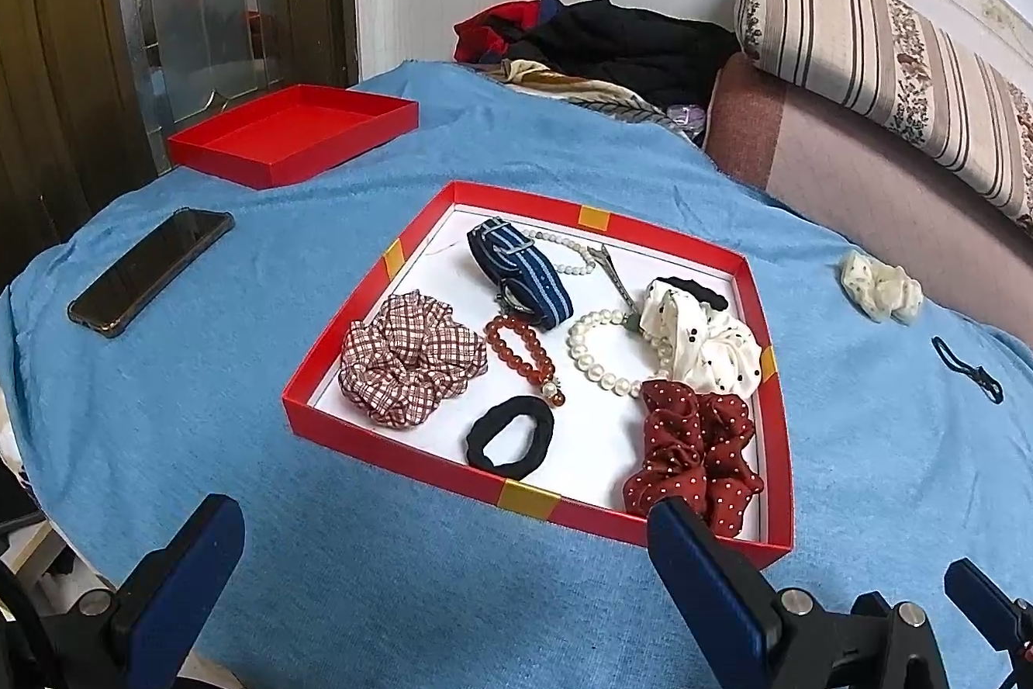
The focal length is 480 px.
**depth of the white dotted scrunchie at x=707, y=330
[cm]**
roughly 24.3 cm

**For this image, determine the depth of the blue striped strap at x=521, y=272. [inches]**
roughly 10.7 in

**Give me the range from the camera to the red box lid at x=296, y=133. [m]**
roughly 0.538 m

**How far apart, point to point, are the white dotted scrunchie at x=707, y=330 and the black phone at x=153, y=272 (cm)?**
roughly 39.4 cm

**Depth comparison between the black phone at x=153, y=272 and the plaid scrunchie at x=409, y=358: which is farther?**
the black phone

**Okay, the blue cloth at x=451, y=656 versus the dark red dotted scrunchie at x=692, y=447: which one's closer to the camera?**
the blue cloth

